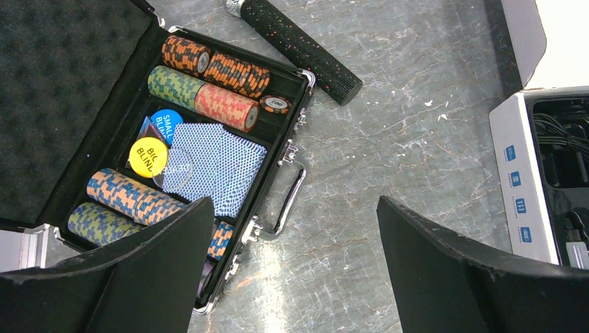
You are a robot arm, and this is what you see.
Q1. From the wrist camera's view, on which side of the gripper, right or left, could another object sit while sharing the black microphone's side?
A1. Right.

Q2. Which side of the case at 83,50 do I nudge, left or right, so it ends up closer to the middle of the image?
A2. Left.

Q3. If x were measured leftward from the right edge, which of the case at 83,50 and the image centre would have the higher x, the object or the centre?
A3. The object.

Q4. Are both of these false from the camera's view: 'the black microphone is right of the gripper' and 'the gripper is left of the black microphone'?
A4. No.

